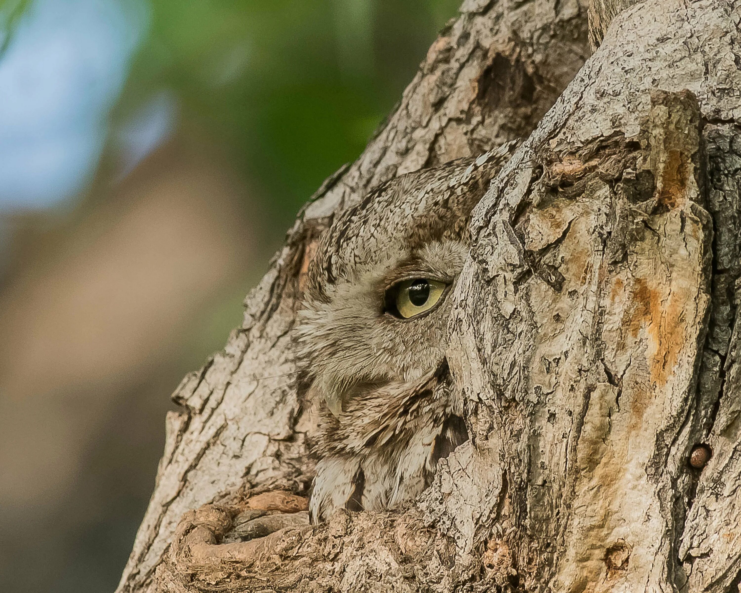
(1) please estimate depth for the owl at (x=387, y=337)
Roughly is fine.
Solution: ~25 cm.
